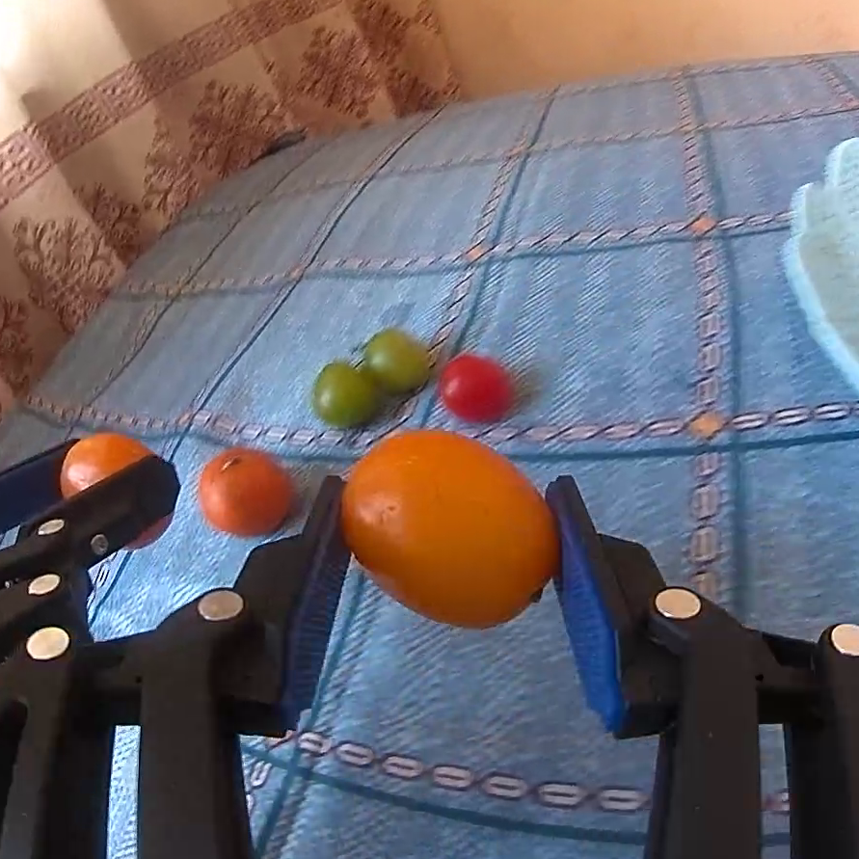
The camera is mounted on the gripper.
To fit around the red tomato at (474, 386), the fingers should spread 3.0 cm.
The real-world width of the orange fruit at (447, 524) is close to 4.3 cm.
